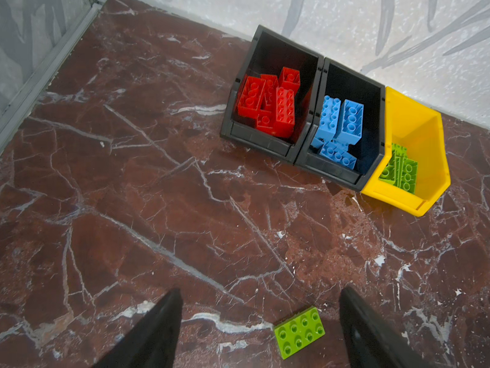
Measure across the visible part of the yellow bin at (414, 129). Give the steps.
True size ~ 18.2 cm
Edges: (400, 208), (425, 106)
Apparent size = sqrt((425 - 400)**2 + (208 - 106)**2) = 105 px
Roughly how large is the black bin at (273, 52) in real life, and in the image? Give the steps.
True size ~ 18.1 cm
Edges: (255, 147), (295, 43)
Apparent size = sqrt((295 - 255)**2 + (147 - 43)**2) = 111 px
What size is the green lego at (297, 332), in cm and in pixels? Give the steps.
True size ~ 6.2 cm
Edges: (278, 344), (320, 320)
Apparent size = sqrt((320 - 278)**2 + (344 - 320)**2) = 48 px
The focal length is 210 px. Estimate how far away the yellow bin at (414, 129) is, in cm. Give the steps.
Distance from the camera = focal length * true size / apparent size = 210 * 18.2 / 105 = 36.4 cm
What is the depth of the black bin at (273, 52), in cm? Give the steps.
Distance from the camera = focal length * true size / apparent size = 210 * 18.1 / 111 = 34.2 cm
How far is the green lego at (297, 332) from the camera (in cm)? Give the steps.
Distance from the camera = focal length * true size / apparent size = 210 * 6.2 / 48 = 27.1 cm
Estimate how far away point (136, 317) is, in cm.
23.4
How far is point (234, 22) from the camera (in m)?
0.44
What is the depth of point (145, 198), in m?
0.28
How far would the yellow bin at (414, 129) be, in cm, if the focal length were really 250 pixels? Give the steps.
Distance from the camera = focal length * true size / apparent size = 250 * 18.2 / 105 = 43.3 cm
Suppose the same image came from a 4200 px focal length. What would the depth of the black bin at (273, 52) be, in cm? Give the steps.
Distance from the camera = focal length * true size / apparent size = 4200 * 18.1 / 111 = 684.9 cm
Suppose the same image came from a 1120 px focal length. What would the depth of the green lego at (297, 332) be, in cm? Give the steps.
Distance from the camera = focal length * true size / apparent size = 1120 * 6.2 / 48 = 144.7 cm
